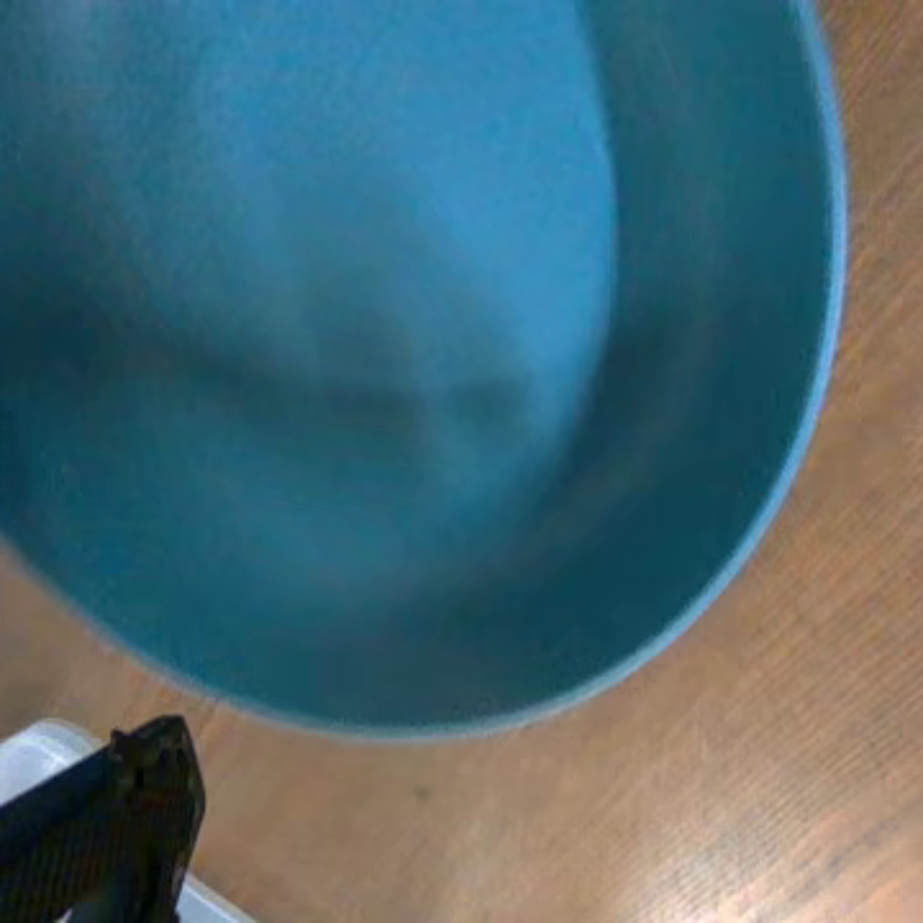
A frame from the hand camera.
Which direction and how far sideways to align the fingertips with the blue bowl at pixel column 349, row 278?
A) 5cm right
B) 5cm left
B
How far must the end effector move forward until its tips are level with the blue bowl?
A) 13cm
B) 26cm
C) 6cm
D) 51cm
A
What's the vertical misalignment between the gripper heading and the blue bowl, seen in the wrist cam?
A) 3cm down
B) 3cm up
B
